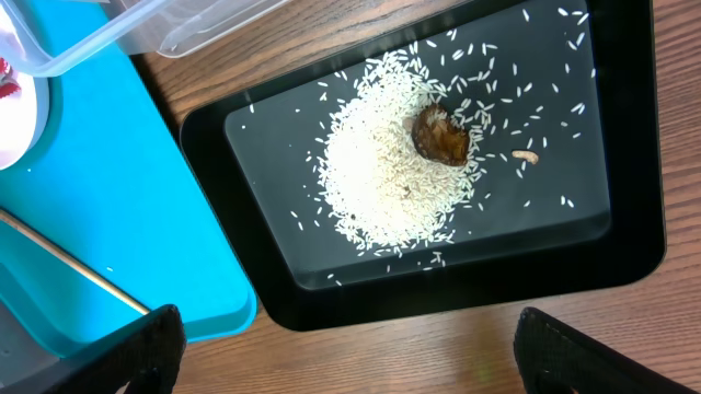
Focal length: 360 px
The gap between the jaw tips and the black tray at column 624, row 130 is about 21 cm.
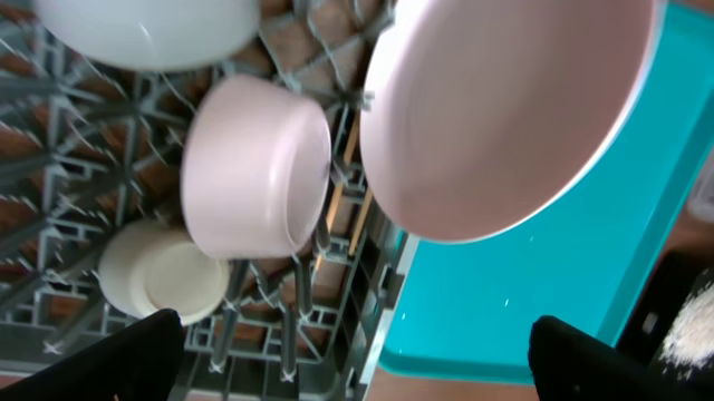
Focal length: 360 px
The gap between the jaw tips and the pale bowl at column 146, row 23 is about 18 cm.
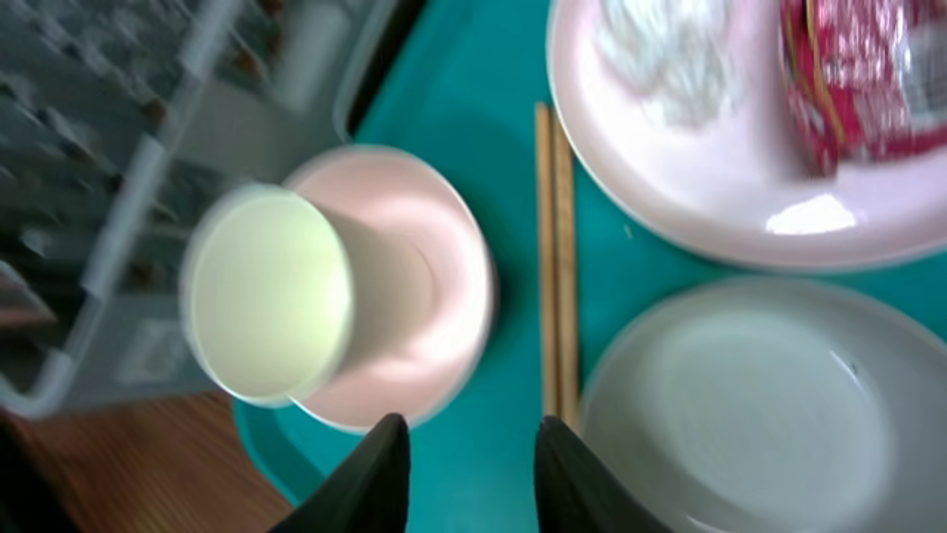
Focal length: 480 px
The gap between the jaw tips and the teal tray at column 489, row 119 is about 18 cm.
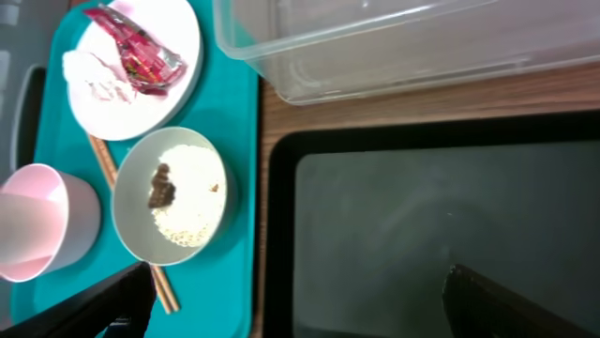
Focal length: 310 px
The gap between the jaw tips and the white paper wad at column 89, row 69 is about 36 cm.
